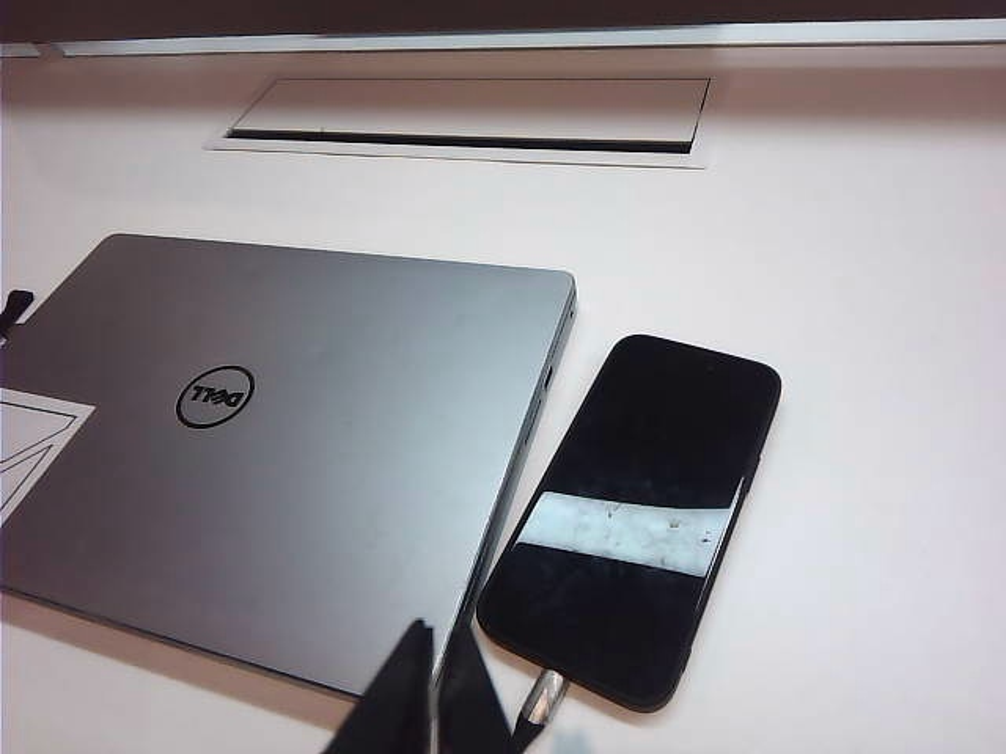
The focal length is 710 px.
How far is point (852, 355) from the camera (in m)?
0.340
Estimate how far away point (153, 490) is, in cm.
33.3
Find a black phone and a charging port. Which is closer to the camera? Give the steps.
Black phone: pixel (637, 509), depth ~ 29.6 cm
Charging port: pixel (557, 673), depth ~ 26.6 cm
Comparison: 26.6 < 29.6
Closer: charging port
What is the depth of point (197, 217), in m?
0.515
